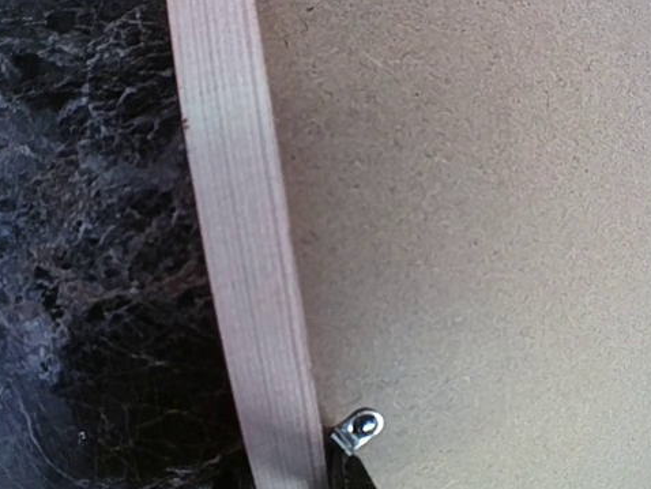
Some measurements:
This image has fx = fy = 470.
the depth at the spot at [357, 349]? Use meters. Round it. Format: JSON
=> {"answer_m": 0.11}
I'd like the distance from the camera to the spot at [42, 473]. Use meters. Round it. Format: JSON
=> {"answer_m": 0.09}
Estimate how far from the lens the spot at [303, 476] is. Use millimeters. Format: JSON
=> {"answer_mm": 89}
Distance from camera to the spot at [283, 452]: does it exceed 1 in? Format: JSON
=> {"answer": true}
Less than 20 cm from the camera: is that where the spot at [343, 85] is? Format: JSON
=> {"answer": true}
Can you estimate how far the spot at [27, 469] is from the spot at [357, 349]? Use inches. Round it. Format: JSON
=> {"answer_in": 3}
